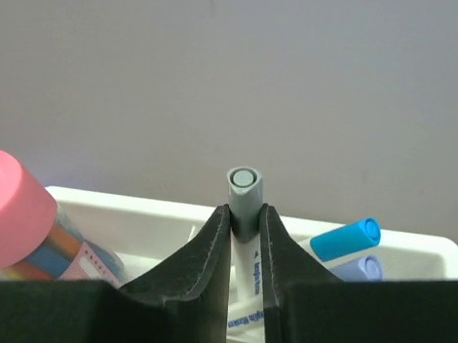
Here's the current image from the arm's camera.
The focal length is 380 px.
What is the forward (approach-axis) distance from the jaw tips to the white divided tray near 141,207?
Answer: About 3.9 cm.
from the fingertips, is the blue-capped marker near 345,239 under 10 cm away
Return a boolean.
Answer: True
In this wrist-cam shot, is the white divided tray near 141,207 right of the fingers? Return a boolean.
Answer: False
